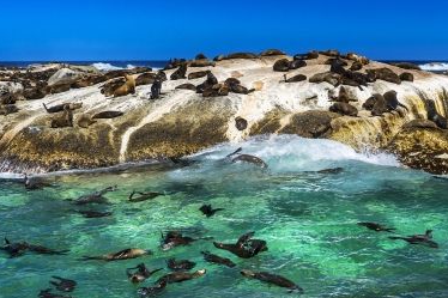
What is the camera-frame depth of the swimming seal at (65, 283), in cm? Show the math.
Edges: (49, 281), (76, 287)
Real size across the view ≈ 40.0 cm
Size in the image = sqrt((76 - 49)^2 + (287 - 281)^2) = 28 px
Focal length ≈ 620 px
Depth = focal length * real size / size in the image = 620 * 40.0 / 28 = 885.7 cm
